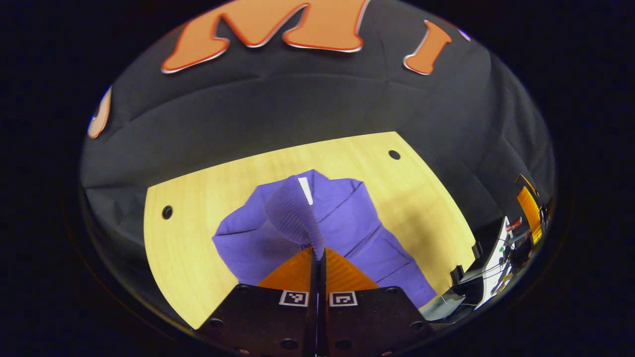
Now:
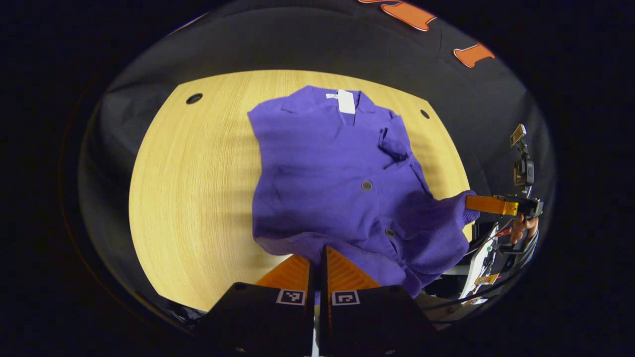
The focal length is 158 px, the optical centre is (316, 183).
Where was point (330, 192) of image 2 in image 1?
hidden
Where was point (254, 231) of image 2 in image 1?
hidden
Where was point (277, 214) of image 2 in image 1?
hidden
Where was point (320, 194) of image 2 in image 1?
hidden
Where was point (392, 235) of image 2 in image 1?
hidden
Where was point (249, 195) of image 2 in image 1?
hidden
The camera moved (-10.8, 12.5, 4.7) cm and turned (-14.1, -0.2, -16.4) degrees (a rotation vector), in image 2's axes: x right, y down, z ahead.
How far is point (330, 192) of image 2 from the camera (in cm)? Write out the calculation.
In image 1: hidden, so can't triangulate
Depth ≈ 29.4 cm
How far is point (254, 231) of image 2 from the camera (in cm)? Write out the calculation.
In image 1: hidden, so can't triangulate
Depth ≈ 24.9 cm
